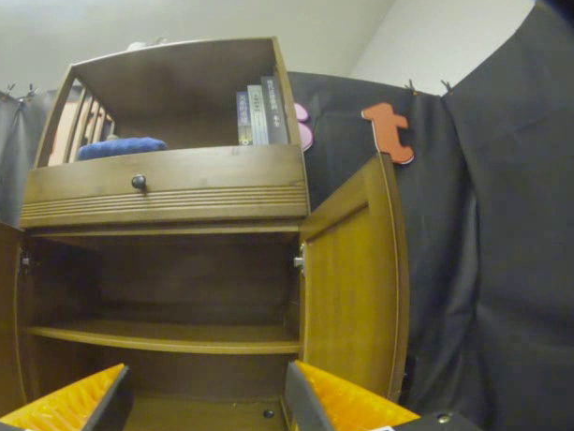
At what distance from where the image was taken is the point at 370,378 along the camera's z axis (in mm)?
217

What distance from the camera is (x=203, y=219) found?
18.57 inches

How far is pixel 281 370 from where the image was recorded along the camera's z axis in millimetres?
771

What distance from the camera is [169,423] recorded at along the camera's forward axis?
0.538 meters

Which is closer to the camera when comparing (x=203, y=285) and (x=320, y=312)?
(x=320, y=312)

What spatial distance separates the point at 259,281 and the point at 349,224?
1.833ft

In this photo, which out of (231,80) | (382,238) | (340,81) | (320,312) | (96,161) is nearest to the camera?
(382,238)

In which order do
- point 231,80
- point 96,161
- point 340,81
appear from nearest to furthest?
point 96,161
point 231,80
point 340,81

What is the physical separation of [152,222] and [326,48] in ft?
7.824

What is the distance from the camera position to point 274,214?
482 mm

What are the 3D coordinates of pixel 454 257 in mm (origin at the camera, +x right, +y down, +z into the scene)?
(592, 139, 923)

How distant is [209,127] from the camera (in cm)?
94.7

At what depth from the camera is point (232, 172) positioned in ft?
1.642

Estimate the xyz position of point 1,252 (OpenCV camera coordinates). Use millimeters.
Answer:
(-510, 63, 359)

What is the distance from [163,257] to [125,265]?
4.80 inches

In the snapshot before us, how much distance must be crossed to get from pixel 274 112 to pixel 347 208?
0.471m

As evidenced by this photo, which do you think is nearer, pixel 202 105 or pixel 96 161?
pixel 96 161

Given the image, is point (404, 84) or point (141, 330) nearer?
point (141, 330)

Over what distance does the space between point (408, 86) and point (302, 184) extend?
1085mm

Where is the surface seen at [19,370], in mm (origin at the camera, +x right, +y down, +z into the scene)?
(-490, 335, 325)

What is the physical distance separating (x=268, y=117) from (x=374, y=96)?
673 millimetres

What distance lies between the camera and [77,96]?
2.975ft

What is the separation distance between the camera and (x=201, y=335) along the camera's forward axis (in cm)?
54.0
